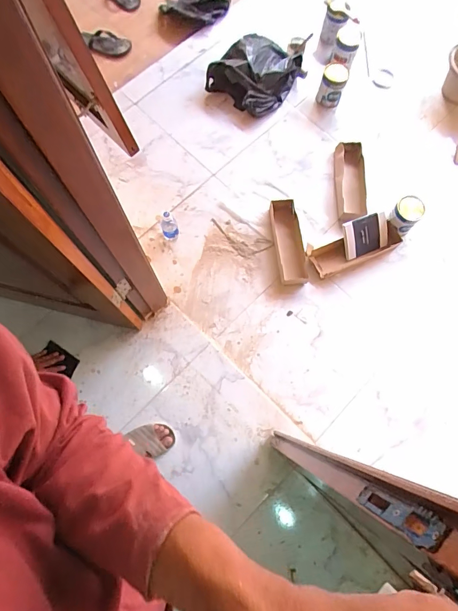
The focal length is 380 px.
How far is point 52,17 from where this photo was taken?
29.18 inches

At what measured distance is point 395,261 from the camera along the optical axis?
1478 millimetres

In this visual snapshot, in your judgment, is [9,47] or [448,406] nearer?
[9,47]

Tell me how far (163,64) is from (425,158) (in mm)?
1264

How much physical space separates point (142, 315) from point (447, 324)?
118.0cm

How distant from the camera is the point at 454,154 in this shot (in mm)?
1710

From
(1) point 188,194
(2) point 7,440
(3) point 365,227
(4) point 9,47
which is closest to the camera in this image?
(2) point 7,440

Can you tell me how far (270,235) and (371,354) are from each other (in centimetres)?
60.3

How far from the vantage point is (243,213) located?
157.2 centimetres

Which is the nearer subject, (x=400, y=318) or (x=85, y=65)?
(x=85, y=65)

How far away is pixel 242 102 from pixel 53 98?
4.414ft

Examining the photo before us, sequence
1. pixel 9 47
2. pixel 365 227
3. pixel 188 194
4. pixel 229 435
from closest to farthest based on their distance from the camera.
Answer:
pixel 9 47, pixel 229 435, pixel 365 227, pixel 188 194

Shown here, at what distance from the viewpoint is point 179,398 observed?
135.0 centimetres

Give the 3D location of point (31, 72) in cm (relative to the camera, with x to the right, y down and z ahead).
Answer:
(-26.3, -31.0, 51.1)

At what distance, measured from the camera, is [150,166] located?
1673 mm

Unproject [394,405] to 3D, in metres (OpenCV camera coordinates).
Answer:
(0.615, 0.369, 1.421)

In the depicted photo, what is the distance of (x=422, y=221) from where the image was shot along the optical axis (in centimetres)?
158.6

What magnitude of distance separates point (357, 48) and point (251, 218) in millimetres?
938

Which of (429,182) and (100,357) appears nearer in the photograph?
(100,357)

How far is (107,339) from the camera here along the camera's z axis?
4.715 ft

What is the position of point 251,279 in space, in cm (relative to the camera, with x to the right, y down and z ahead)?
(8.7, -10.1, 150.1)

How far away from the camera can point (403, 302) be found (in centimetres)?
146.7

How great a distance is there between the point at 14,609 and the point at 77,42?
3.069 ft
